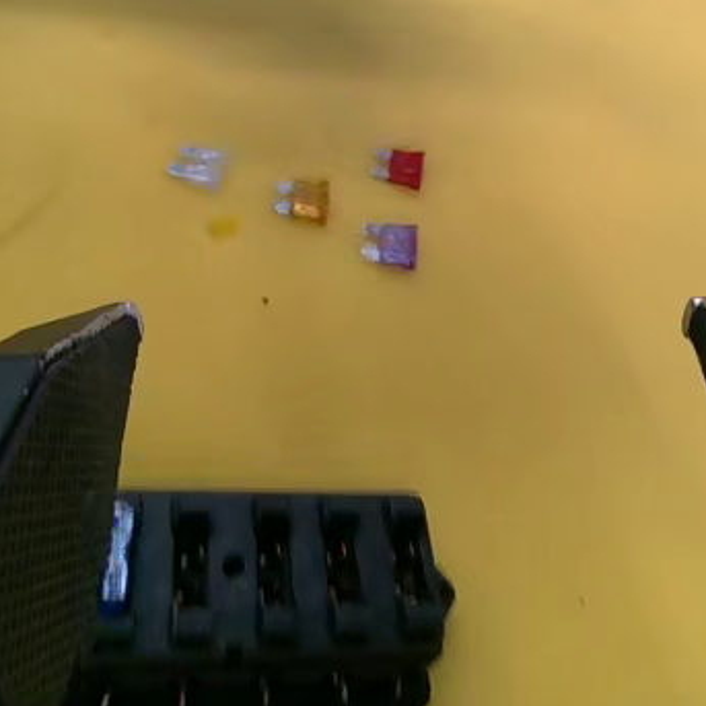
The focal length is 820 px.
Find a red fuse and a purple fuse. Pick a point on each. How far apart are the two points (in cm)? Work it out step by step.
Red fuse: at (400, 169), depth ≈ 29.5 cm
Purple fuse: at (387, 243), depth ≈ 27.0 cm
Difference in the image plane ≈ 2.8 cm
Depth difference = 29.5 − 27.0 = 2.5 cm
Straight-line distance = √(difference in the image plane² + depth difference²) = √(2.8² + 2.5²) = 3.8 cm
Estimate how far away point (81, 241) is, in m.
0.238
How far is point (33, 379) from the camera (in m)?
0.072
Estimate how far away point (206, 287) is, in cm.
23.9
